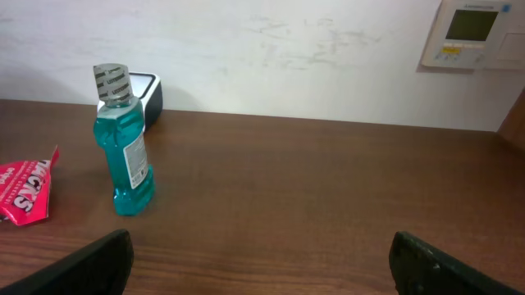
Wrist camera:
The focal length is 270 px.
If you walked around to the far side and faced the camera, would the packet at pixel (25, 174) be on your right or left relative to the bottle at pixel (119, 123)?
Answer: right
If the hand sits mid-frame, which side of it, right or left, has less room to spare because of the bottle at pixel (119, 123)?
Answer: left
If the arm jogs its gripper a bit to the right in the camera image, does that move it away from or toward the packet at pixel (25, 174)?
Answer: away from
